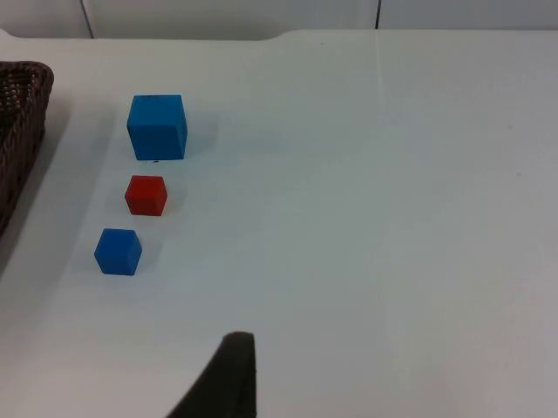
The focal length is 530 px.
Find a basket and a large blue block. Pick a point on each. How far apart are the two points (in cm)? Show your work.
Basket: pixel (22, 114), depth ≈ 50.8 cm
Large blue block: pixel (158, 128), depth ≈ 53.4 cm
Gap in the image plane ≈ 12.2 cm
Depth gap = 53.4 - 50.8 = 2.6 cm
Straight-line distance = √(gap in the image plane² + depth gap²) = √(12.2² + 2.6²) = 12.5 cm
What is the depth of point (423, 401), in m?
0.391
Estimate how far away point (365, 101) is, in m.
0.627
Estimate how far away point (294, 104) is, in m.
0.625
